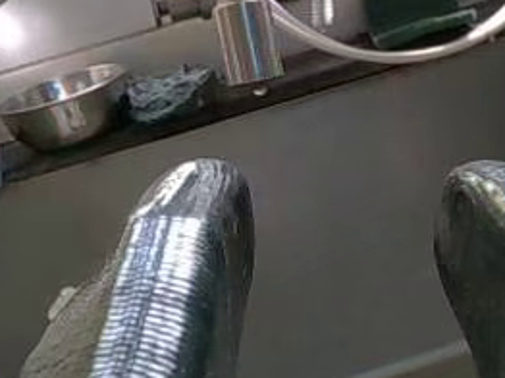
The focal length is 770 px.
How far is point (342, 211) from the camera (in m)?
0.510
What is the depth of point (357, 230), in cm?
51.6
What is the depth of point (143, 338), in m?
0.061
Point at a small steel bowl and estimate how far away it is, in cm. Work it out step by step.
Position in the image: (70, 110)
Edge pixels: (8, 130), (124, 91)
Size in the image = √((124 - 8)² + (130 - 91)²) = 122 px
Actual size ≈ 7.3 cm
Distance = focal length × actual size / size in the image = 770 × 7.3 / 122 = 46.1 cm
